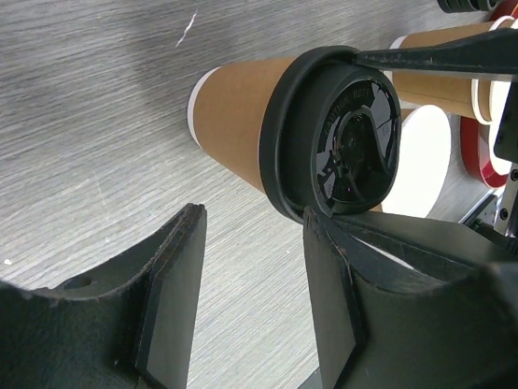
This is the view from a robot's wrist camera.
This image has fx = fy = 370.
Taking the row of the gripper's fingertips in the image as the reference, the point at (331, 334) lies below it.
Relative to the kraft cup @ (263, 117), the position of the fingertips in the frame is lower.
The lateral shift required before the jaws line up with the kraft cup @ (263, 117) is 0.005 metres right.
